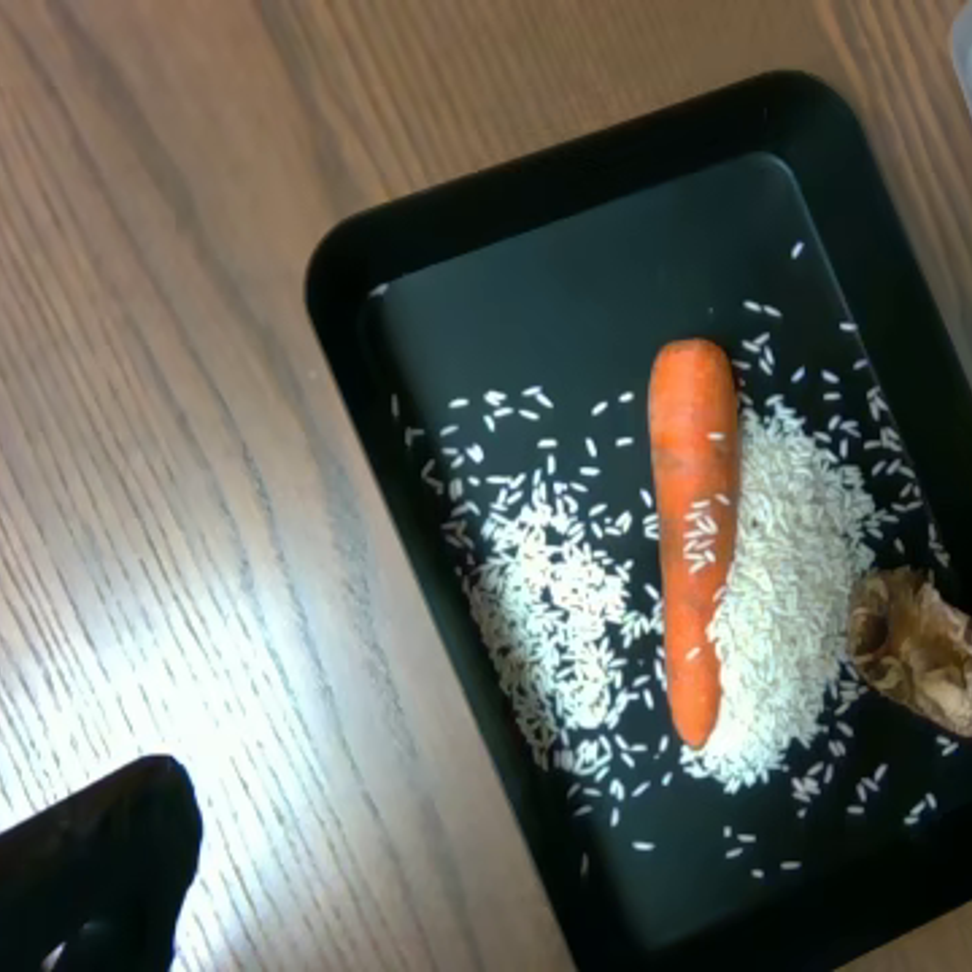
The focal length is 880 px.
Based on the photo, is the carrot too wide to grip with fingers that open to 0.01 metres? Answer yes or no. yes
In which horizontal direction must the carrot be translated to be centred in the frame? left
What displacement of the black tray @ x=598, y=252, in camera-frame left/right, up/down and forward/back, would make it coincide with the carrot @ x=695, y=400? right by 0.032 metres, down by 0.055 metres, back by 0.023 metres
